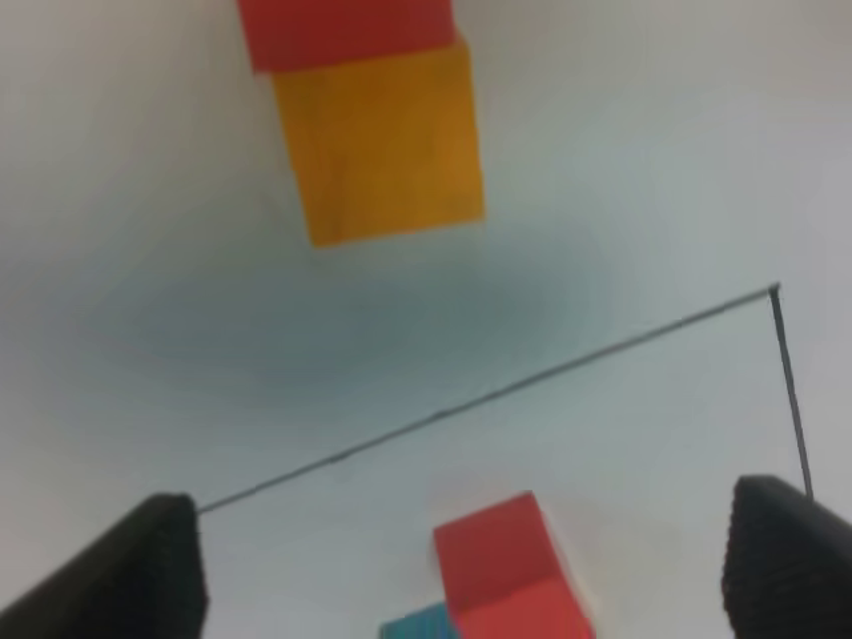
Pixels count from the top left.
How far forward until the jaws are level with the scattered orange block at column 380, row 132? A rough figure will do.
0.07 m
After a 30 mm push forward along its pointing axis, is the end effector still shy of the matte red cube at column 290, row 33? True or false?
True
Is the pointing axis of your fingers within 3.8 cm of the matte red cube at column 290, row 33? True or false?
False
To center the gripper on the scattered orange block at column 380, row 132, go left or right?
Left
